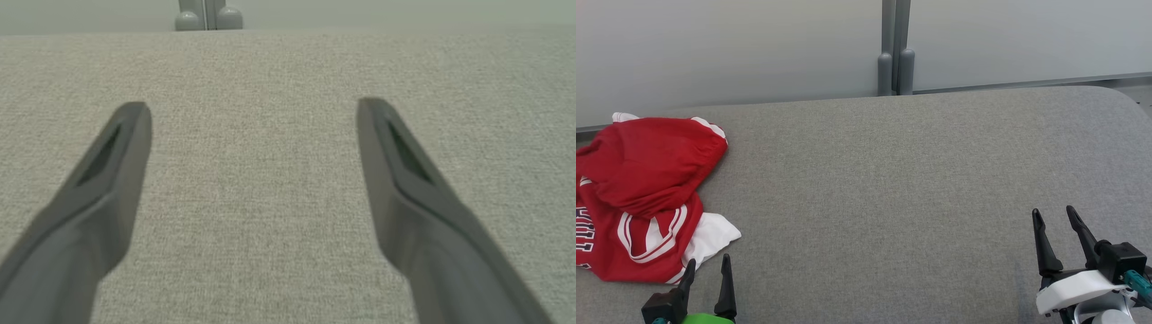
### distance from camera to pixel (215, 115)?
Around 320mm.

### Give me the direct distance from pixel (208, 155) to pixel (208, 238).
Around 58mm.

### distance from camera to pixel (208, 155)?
Around 290mm.

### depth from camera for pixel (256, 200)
Around 266mm.

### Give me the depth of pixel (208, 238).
Around 248mm.

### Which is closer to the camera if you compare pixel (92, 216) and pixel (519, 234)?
Pixel (92, 216).

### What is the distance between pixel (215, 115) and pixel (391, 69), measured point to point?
Around 132mm.

